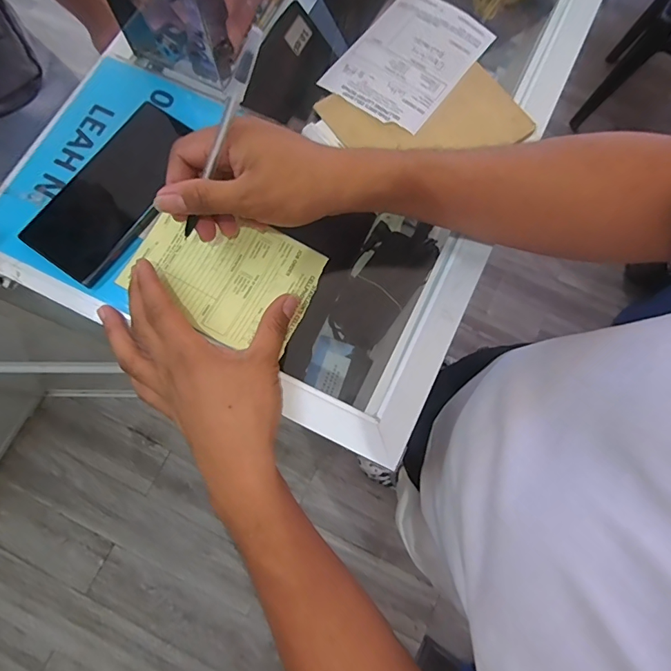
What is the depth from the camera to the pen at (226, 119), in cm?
28.9
